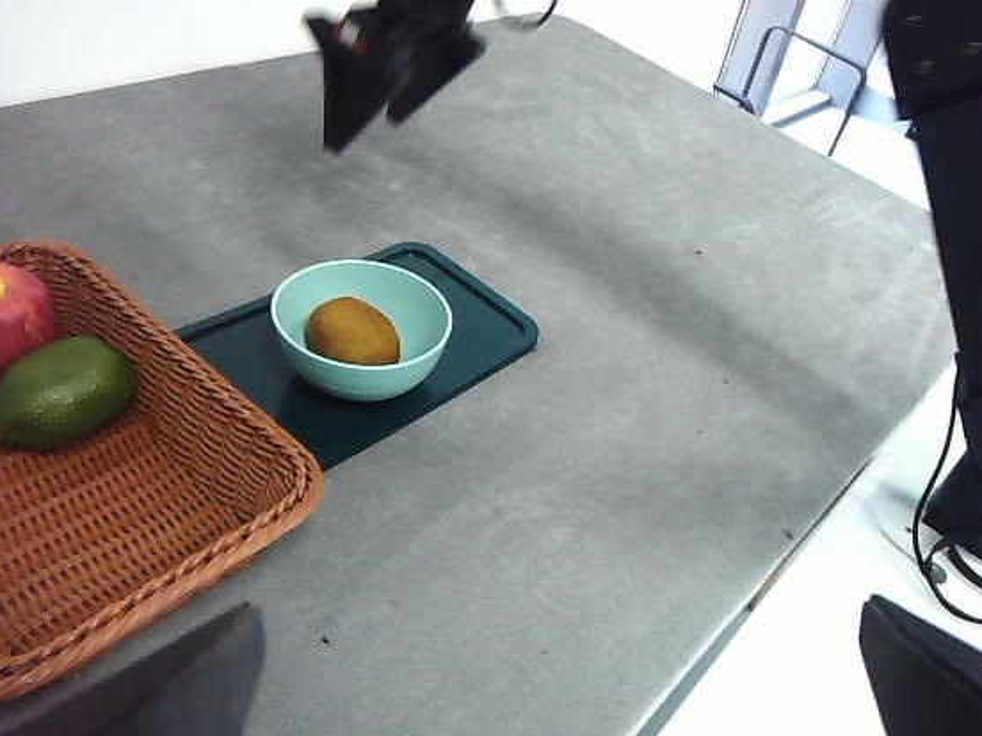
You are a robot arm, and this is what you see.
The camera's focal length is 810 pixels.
(1) Which way, and how far, should the hand shift sideways to be centered on the bowl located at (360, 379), in inches? Format: JSON Positive means right.
Solution: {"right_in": -5.4}
(2) How far past the fingertips, in the pointing direction, is the green fruit, in inches? Format: JSON
Solution: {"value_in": 12.9}
(3) How far is the green fruit displaced sideways from the gripper fingers, in inches? Format: JSON Count right as positive.
Solution: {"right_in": -11.2}
(4) Measured only along the gripper's pointing direction, how far away from the fingertips is the bowl, in inches? Format: JSON
Solution: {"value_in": 16.2}
